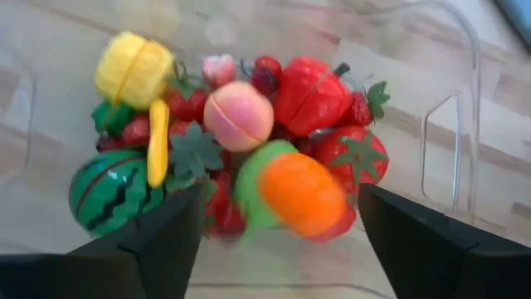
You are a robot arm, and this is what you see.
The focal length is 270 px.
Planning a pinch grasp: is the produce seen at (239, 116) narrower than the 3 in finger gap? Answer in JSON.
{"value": true}
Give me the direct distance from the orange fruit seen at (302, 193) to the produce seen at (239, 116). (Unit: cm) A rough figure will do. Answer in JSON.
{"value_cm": 7}
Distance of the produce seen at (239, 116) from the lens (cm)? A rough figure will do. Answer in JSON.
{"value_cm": 20}
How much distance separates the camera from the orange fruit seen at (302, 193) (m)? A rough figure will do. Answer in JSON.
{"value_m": 0.18}
